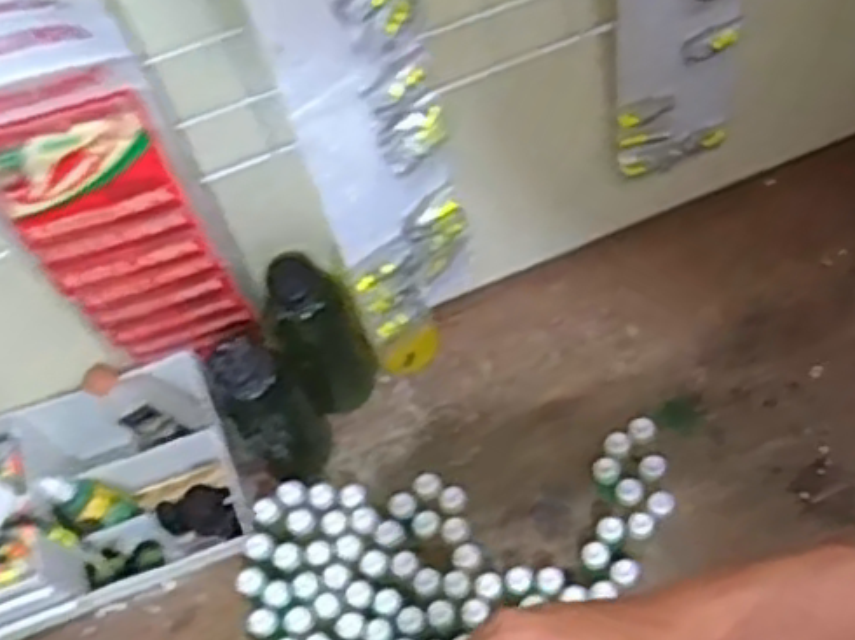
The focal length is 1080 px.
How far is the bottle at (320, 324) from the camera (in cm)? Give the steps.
Edge pixels: (280, 254), (358, 408)
Real span ≈ 14.2 cm
Span in pixels = √((358 − 280)² + (408 − 254)²) = 173 px
Depth = focal length × real span / span in pixels = 1080 × 14.2 / 173 = 88.6 cm
